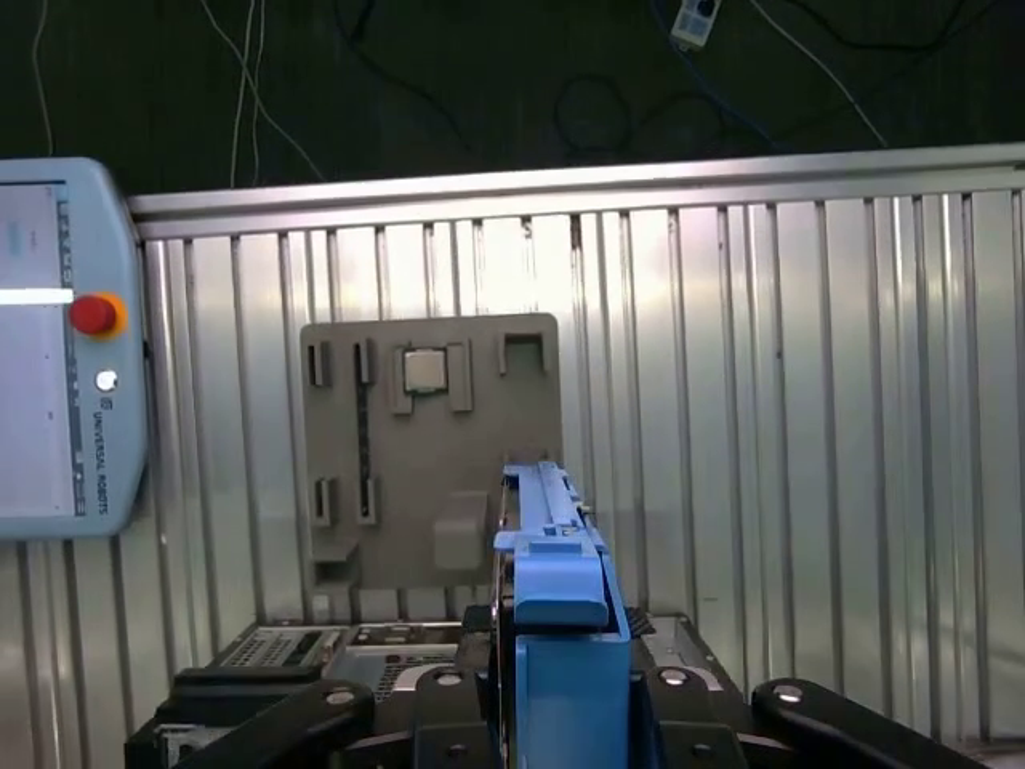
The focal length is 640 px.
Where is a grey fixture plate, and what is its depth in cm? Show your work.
Location: (431, 450)
Opposite edges: (428, 319), (440, 586)
Span in the image = sqrt((440 - 428)**2 + (586 - 319)**2) = 267 px
Physical span ~ 21.8 cm
Distance from the camera = focal length * physical span / span in the image = 640 * 21.8 / 267 = 52.3 cm
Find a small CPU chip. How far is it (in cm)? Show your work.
Location: (425, 369)
Opposite edges: (423, 349), (426, 392)
Span in the image = sqrt((426 - 423)**2 + (392 - 349)**2) = 43 px
Physical span ~ 3.4 cm
Distance from the camera = focal length * physical span / span in the image = 640 * 3.4 / 43 = 50.6 cm
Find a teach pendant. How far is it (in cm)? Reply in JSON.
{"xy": [47, 353], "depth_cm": 49.3}
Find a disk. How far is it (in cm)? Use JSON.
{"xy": [553, 561], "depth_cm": 13.2}
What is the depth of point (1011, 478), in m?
0.520
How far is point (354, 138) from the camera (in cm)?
133.9
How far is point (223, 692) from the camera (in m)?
0.382
